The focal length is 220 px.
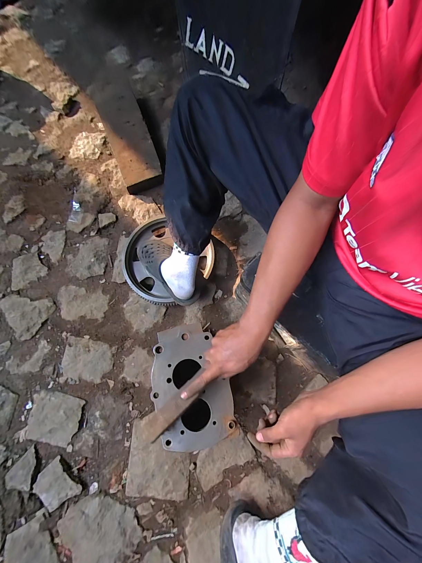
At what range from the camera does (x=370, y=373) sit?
0.358m

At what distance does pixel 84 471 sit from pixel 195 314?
568 mm

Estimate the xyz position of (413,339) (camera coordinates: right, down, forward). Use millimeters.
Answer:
(322, 91, 356)

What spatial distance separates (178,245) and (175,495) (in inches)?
27.65

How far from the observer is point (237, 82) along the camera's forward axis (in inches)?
19.85

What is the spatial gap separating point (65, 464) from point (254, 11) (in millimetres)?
1171

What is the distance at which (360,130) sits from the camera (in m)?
0.222

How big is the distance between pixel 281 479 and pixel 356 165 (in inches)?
31.18

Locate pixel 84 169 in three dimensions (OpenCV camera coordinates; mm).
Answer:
(-517, -458, 911)

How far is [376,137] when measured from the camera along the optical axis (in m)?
0.220

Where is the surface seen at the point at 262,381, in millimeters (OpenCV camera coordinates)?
(163, 315, 704)

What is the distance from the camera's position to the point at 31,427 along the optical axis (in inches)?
27.24

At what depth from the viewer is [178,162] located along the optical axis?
18.53 inches

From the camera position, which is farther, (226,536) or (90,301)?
(90,301)

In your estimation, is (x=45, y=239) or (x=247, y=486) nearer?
(x=247, y=486)

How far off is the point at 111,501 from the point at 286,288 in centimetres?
78.7

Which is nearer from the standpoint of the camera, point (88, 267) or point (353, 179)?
point (353, 179)

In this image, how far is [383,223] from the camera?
0.764ft

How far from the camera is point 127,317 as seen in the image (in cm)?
77.8

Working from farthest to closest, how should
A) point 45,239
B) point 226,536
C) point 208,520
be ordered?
1. point 45,239
2. point 208,520
3. point 226,536

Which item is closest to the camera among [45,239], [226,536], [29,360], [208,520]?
[226,536]

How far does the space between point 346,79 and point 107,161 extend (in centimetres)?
94.7

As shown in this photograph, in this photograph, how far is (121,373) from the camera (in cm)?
73.3
